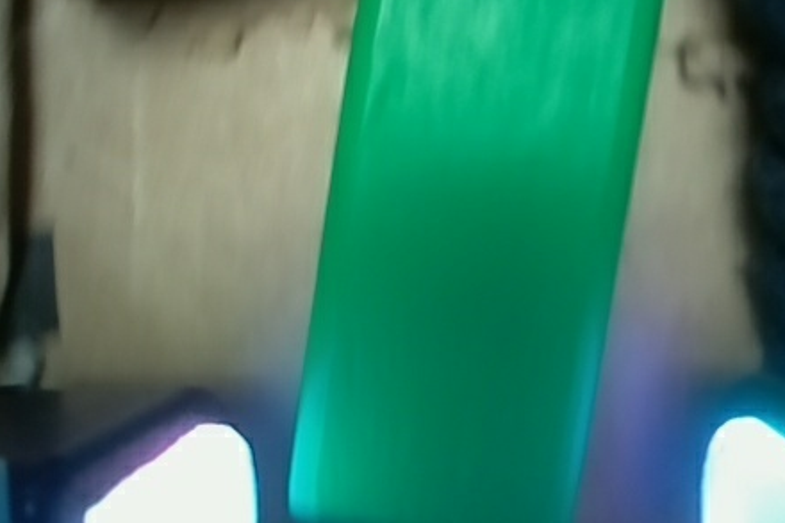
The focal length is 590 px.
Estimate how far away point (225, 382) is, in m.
0.067
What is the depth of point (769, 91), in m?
0.064
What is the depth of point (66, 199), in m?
0.068
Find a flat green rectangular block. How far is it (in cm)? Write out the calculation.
Pixel: (482, 229)
Edges: (329, 199), (621, 248)
Size in pixels = sqrt((621 - 329)^2 + (248 - 199)^2) = 296 px
Physical size ≈ 2.7 cm
Depth = focal length * physical size / size in pixels = 590 * 2.7 / 296 = 5.4 cm
